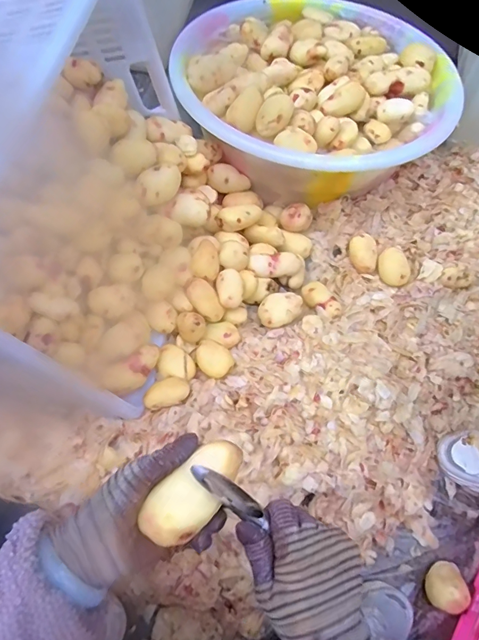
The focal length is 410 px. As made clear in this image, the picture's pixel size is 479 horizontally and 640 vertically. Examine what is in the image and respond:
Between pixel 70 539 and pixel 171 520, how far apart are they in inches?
3.08

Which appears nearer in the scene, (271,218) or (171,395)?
(171,395)

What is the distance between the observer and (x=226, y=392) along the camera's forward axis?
2.339 feet

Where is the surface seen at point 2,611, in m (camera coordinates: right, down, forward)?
(-0.157, 0.193, 0.279)

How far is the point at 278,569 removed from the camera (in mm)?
314

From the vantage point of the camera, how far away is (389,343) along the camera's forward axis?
0.809 meters

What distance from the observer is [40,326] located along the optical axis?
2.155 ft

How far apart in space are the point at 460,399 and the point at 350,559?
0.578 metres

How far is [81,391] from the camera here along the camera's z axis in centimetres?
69.1

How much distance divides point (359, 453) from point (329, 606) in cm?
36.7

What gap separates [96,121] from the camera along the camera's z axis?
2.560ft

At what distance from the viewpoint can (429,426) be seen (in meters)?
0.762

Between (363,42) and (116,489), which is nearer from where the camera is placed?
(116,489)

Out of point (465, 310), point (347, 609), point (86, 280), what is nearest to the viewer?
point (347, 609)

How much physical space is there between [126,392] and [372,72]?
2.991 ft

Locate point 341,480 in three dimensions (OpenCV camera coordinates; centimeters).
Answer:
(15.8, 24.7, 64.5)

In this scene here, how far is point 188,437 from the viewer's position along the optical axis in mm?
359

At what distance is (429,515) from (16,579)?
639mm

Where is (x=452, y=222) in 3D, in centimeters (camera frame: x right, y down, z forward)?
(47.2, -21.7, 91.5)

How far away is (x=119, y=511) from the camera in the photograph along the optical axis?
0.323 m

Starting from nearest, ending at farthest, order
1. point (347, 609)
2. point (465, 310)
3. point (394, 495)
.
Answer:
point (347, 609) < point (394, 495) < point (465, 310)

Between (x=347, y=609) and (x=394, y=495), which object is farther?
(x=394, y=495)

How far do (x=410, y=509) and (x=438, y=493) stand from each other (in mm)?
90
